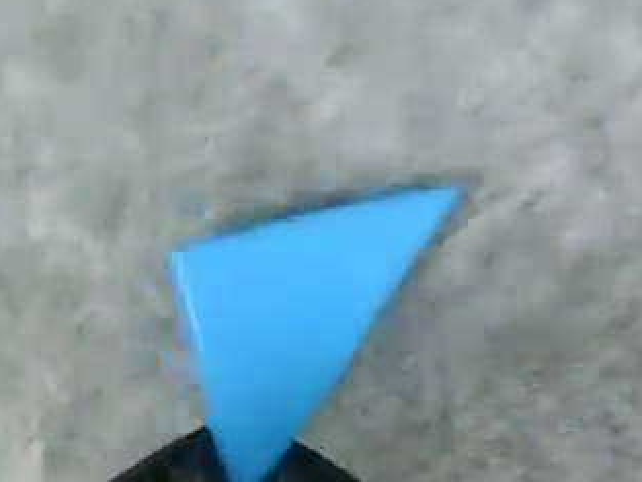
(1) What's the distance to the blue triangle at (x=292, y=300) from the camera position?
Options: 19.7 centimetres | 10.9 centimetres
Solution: 10.9 centimetres
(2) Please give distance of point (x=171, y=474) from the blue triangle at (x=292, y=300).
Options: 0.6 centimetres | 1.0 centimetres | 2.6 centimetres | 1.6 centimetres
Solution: 2.6 centimetres
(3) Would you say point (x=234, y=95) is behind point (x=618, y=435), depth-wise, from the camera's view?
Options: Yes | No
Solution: No
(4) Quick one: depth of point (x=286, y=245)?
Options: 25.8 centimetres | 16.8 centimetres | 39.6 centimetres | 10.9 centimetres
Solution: 10.9 centimetres
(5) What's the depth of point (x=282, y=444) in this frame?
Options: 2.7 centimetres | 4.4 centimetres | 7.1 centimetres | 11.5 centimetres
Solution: 11.5 centimetres
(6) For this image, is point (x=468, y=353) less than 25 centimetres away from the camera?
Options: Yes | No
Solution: Yes
